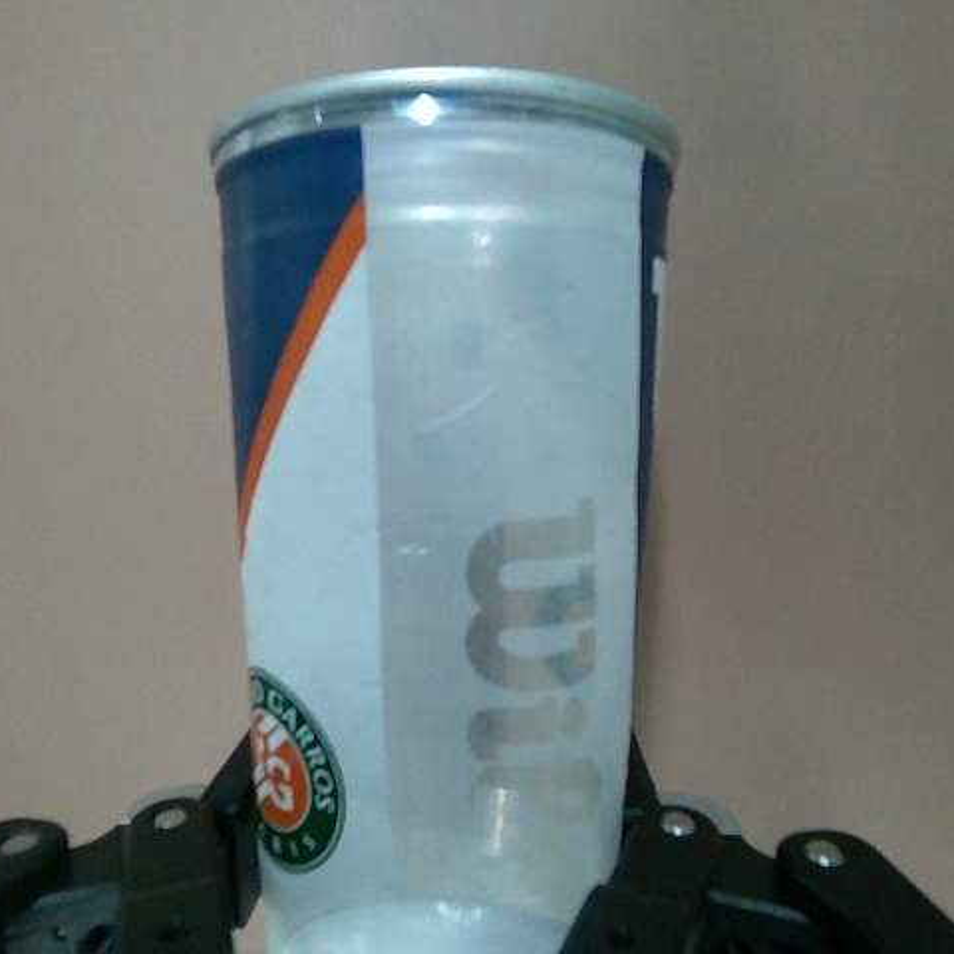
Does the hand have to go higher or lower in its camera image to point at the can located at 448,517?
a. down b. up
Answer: b
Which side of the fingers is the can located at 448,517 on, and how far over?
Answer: 5 mm to the right
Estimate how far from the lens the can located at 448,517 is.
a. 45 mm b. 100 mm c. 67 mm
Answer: b
